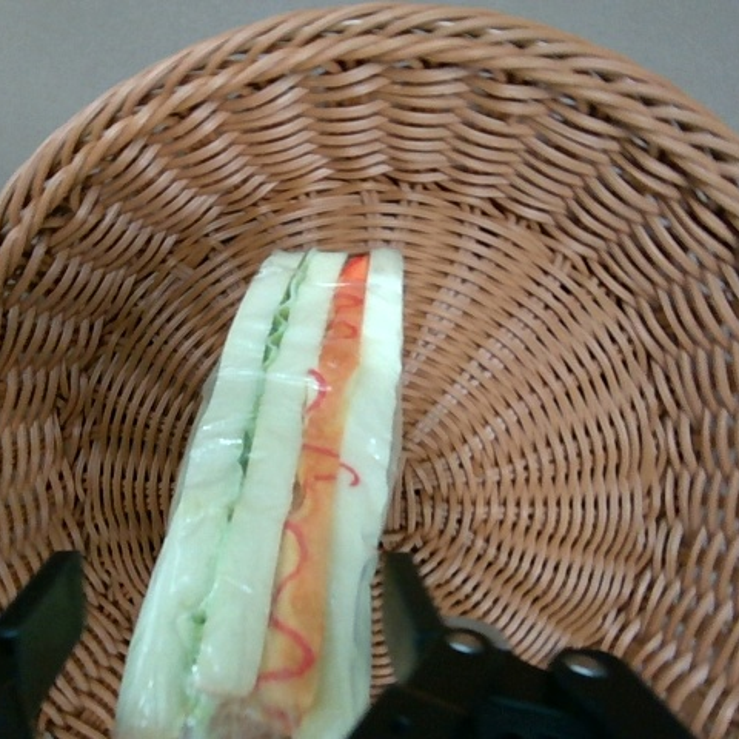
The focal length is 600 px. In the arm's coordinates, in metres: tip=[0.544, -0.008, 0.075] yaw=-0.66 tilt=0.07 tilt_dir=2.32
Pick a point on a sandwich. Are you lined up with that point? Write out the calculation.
Sandwich: at (300, 507)
Where the gripper would land: (237, 568)
Offset right in the image ≈ 0.018 m
Offset up in the image ≈ 0.026 m
Image right, in the arm's axes = (cos(yaw), sin(yaw)) = (cos(-0.66), sin(-0.66)) = (0.790, -0.613)
Image up, in the arm's axes = (-sin(yaw), cos(yaw)) = (0.613, 0.790)
Move = offset right × image right + offset up × image up = 0.018 × (0.790, -0.613) + 0.026 × (0.613, 0.790) = (0.030, 0.010) m
Goal = tip + move = (0.544, -0.008) + (0.030, 0.010) = (0.574, 0.002) m
Length of the move = √(0.030² + 0.010²) = 0.032 m
Lined up (within 0.02 m)? 0.032 ≥ 0.02, so no
